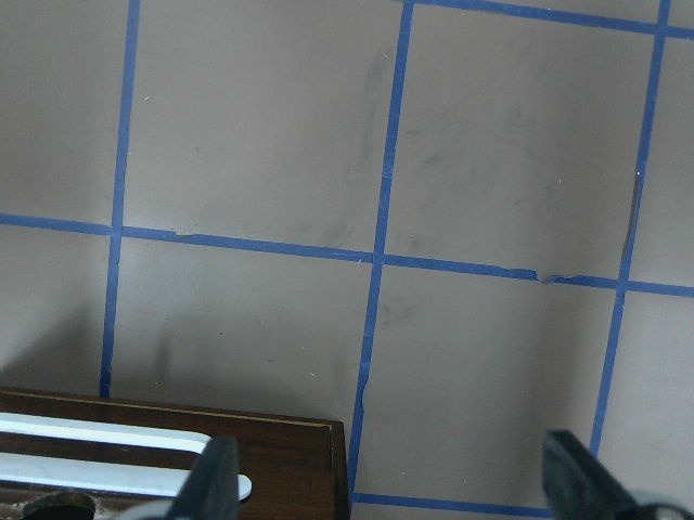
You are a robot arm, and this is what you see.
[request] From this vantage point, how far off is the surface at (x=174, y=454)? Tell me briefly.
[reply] The estimated depth of the surface at (x=174, y=454) from the camera is 14.2 inches.
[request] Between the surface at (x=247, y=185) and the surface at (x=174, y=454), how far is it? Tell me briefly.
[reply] The estimated distance from the surface at (x=247, y=185) to the surface at (x=174, y=454) is 9.2 inches.
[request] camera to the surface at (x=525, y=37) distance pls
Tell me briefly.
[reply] From where the picture was taken, the surface at (x=525, y=37) is about 18.0 inches away.
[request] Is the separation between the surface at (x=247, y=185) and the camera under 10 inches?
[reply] No
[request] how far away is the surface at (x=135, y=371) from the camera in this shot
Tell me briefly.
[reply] From where the picture was taken, the surface at (x=135, y=371) is about 18.7 inches away.
